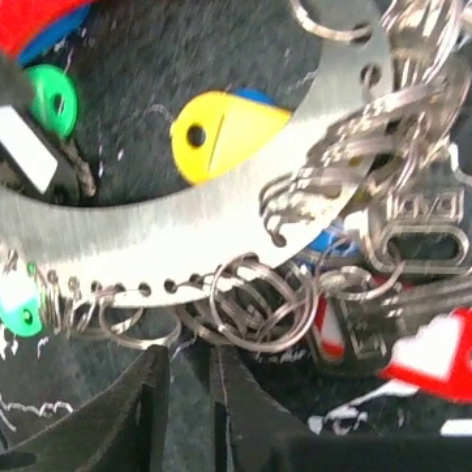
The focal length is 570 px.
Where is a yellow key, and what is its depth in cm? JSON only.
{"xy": [224, 127], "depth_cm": 13.1}
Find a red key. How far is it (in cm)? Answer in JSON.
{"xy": [466, 343], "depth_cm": 11.8}
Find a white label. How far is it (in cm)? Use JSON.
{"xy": [17, 137], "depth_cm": 16.4}
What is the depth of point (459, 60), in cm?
10.8
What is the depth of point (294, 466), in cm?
3.8
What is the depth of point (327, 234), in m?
0.12
